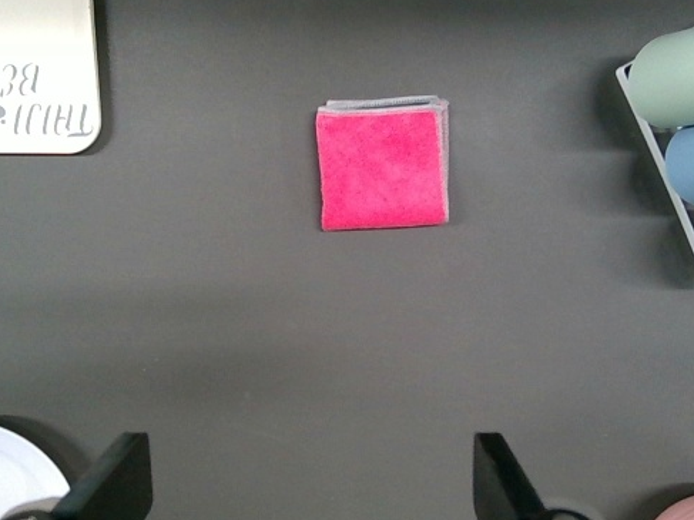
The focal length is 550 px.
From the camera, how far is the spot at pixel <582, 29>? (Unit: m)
0.509 metres, roughly.

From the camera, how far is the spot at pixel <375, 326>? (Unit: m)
0.567 metres, roughly.

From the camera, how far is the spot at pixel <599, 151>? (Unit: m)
0.529 metres, roughly.

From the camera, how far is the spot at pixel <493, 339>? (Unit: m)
0.567 metres, roughly.

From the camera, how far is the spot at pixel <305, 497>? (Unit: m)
0.605 metres, roughly.

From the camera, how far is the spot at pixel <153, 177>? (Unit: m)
0.544 metres, roughly.

